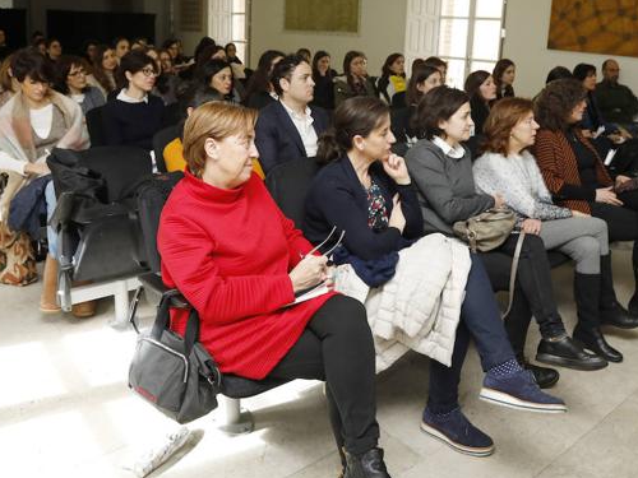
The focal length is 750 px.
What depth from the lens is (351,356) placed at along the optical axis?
2.02 meters

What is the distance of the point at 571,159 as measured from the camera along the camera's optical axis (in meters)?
3.66

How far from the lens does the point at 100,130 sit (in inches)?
166

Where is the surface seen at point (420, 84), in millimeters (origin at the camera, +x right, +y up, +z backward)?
(643, 980, -4755)

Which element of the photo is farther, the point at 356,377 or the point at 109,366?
the point at 109,366

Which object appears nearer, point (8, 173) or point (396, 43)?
point (8, 173)

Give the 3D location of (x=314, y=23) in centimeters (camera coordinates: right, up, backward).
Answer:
(-7, 326, -1127)

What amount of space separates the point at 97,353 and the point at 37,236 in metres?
0.82

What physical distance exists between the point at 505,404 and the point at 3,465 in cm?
158

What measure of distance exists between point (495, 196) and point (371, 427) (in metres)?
1.46

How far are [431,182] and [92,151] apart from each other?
148 centimetres

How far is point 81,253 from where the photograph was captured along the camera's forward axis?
3061 millimetres

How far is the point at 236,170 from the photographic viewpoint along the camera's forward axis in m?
2.11

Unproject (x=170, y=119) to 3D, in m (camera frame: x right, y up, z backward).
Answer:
(-0.86, 0.69, -4.28)

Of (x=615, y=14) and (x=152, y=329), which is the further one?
(x=615, y=14)

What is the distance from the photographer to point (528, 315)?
9.82 ft

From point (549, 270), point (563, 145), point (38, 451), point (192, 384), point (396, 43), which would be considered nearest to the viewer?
point (192, 384)

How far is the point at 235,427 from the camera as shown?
2.52 metres

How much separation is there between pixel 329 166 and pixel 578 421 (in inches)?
51.0

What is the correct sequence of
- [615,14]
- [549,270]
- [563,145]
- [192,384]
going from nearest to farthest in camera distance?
1. [192,384]
2. [549,270]
3. [563,145]
4. [615,14]

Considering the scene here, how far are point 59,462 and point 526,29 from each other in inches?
309

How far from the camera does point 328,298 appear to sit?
213 cm

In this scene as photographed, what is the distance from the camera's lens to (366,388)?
2036 millimetres
